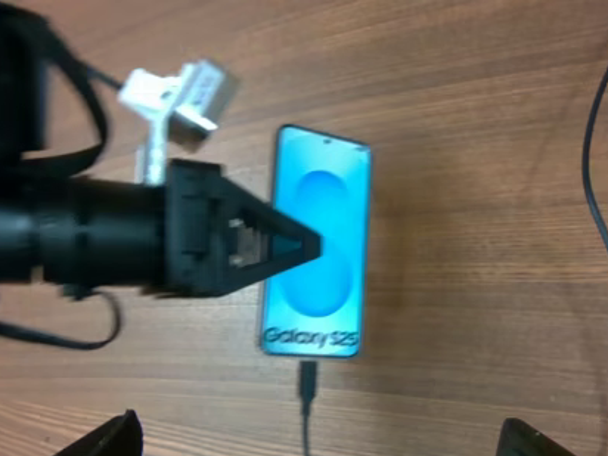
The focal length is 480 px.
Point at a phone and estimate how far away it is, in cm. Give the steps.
Position in the image: (312, 322)
Edge pixels: (309, 354), (327, 135)
Size in the image = √((327 - 309)² + (354 - 135)²) = 220 px
Real size ≈ 14.2 cm
Depth = focal length · real size / size in the image = 480 · 14.2 / 220 = 31.0 cm
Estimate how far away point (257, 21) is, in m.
0.455
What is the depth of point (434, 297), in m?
0.347
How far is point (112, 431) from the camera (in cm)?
8.3
